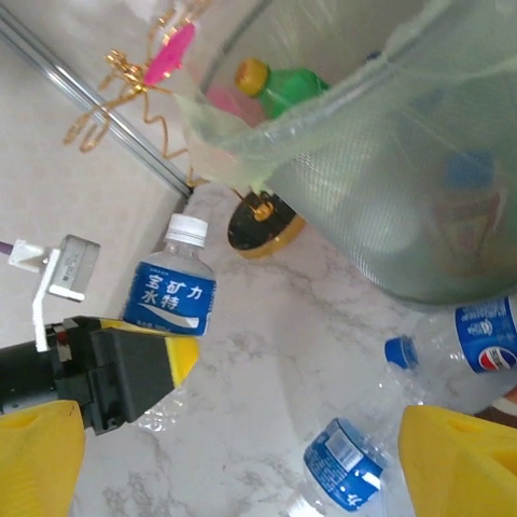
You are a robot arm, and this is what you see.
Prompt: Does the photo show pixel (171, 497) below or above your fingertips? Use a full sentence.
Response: Pixel (171, 497) appears below the fingertips in the photo.

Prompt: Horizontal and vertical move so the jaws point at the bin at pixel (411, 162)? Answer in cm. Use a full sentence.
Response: For the TCP to aim directly at the bin at pixel (411, 162), the required in-plane correction is 10 cm to the right and 2 cm up.

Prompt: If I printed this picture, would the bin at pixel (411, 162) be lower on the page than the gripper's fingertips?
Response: No.

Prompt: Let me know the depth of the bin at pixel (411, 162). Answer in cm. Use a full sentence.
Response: The camera is separated from the bin at pixel (411, 162) by 26 cm.

